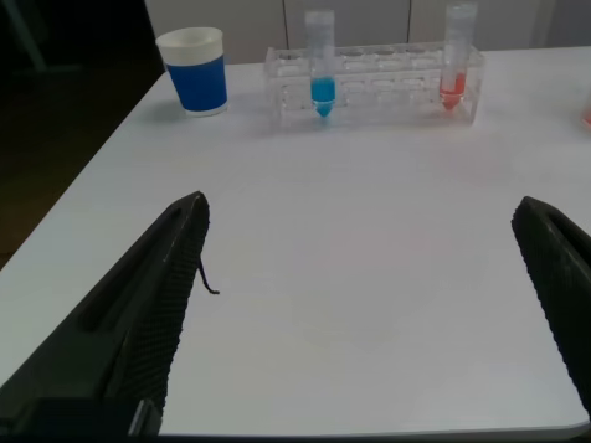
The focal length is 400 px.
How long would the white-and-blue paper cup be if I held it up to a ruler in mm? Tell me briefly. -> It's 105 millimetres long.
For the white-and-blue paper cup, is its width over 40 millimetres? Yes or no? -> yes
Tell me how far it is between the white-and-blue paper cup at (190, 45) and the blue-pigment test tube at (320, 19). In mm, please. Tell me briefly. -> Roughly 152 millimetres in a straight line.
For this image, determine the depth of the blue-pigment test tube at (320, 19). In mm, please. Tell me briefly. -> About 414 millimetres.
